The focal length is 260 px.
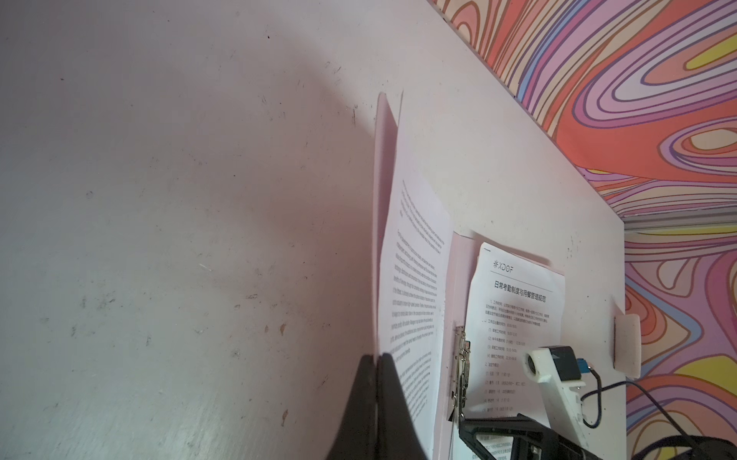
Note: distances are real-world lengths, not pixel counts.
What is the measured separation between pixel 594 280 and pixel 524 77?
42.2 cm

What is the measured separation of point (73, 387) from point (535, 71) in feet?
2.04

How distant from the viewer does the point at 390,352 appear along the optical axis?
105mm

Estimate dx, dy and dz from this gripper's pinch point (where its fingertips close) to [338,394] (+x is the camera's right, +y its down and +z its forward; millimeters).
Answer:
(-28, 89, 133)

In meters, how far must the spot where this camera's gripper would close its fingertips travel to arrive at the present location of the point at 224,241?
0.15

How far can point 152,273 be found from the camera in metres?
0.17

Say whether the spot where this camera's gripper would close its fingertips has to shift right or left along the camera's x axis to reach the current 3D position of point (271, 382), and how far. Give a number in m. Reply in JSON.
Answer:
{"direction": "left", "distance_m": 0.077}

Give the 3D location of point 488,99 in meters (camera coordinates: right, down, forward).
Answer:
(0.181, -0.182, 0.398)

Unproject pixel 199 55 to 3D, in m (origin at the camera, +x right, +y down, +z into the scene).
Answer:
(-0.130, -0.122, 0.195)

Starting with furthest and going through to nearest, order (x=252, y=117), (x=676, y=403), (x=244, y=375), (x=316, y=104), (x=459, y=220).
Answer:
(x=676, y=403), (x=459, y=220), (x=316, y=104), (x=252, y=117), (x=244, y=375)

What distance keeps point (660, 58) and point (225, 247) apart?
0.61 m

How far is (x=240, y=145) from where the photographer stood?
20.5 cm

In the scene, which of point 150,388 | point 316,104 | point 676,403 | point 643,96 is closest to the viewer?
point 150,388

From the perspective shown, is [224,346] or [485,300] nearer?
[224,346]

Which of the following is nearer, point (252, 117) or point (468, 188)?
point (252, 117)

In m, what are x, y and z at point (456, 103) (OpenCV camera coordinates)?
(0.118, -0.158, 0.355)

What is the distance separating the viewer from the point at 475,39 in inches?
16.14

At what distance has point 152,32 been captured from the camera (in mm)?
181

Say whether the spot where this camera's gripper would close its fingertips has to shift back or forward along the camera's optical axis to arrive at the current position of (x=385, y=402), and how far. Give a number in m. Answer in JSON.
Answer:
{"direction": "back", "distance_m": 0.024}

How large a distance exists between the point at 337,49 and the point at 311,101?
0.07 m

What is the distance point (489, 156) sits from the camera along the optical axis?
0.39 metres

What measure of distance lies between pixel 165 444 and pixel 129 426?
0.079 feet

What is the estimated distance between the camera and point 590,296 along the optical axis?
52.9 centimetres

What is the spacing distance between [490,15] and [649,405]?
844mm

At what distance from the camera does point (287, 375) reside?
0.21 m

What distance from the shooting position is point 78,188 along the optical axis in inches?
6.09

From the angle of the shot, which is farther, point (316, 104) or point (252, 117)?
point (316, 104)
